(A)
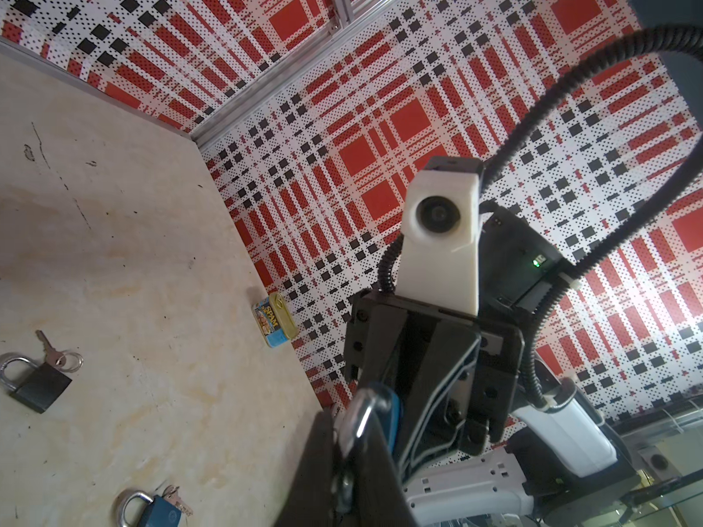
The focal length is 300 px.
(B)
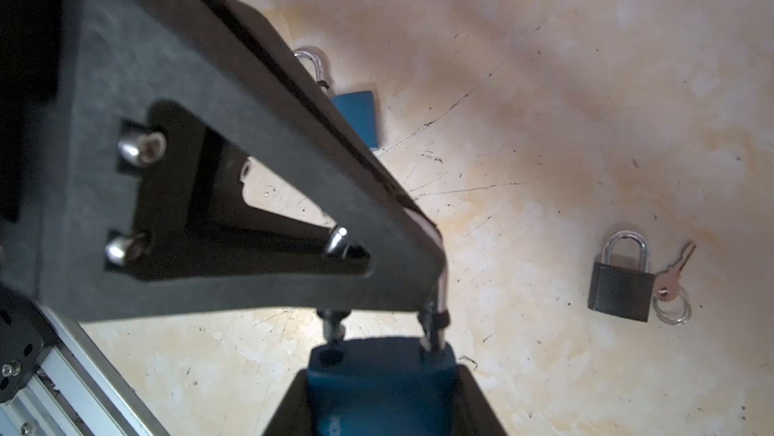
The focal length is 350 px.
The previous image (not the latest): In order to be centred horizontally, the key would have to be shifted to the right.
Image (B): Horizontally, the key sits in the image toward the right.
